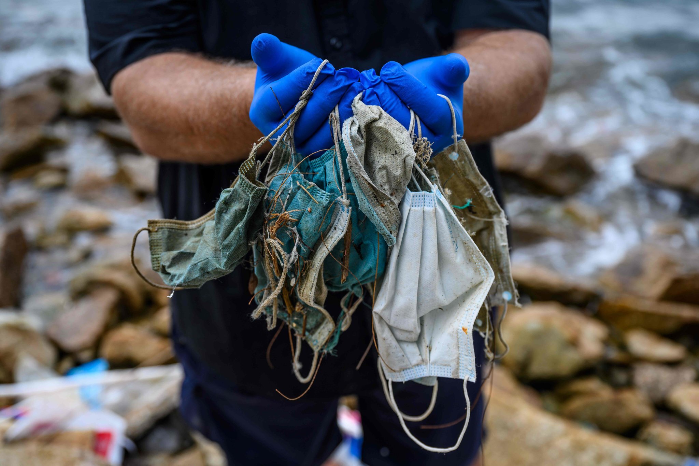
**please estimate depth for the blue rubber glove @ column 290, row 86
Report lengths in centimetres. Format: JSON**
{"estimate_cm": 57.4}

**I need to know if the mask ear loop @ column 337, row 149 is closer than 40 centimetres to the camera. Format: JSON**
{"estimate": false}

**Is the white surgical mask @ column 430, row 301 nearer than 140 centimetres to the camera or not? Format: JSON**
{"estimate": true}

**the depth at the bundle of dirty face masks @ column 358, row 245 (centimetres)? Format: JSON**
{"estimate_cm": 60.8}

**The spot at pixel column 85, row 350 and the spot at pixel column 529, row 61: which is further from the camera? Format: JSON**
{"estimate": "spot at pixel column 85, row 350"}

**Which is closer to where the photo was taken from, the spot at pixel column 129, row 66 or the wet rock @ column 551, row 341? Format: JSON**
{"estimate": "spot at pixel column 129, row 66"}

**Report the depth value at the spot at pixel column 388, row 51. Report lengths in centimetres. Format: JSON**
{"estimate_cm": 74.8}

